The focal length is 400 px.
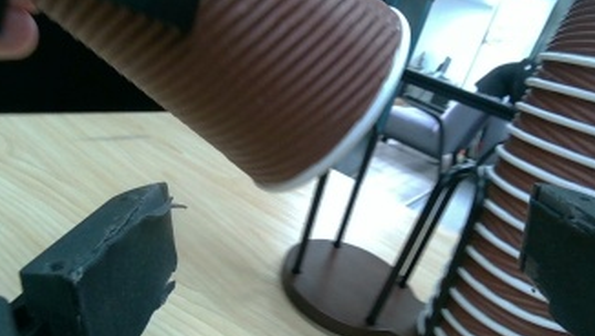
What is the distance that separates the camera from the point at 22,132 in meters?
0.40

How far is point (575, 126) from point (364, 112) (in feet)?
0.38

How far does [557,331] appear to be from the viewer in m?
0.20

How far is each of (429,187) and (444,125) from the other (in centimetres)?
66.1

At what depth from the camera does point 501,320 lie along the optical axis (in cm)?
20.7

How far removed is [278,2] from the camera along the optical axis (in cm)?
11.5

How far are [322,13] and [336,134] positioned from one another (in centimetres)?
3.7

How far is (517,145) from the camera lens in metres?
0.21

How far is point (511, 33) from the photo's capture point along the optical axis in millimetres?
3764

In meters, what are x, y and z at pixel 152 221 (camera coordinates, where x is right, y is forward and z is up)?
(-0.029, 0.081, -0.011)

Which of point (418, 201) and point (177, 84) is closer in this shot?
point (177, 84)

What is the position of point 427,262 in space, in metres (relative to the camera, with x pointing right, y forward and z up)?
(0.133, 0.396, -0.096)

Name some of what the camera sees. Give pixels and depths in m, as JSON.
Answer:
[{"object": "cup", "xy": [230, 61], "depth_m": 0.117}]

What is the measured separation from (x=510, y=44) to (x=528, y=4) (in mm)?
381

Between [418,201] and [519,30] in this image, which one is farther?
[519,30]

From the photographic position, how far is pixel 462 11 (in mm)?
3896

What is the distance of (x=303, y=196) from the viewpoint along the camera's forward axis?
460mm

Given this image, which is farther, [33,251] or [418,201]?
[418,201]
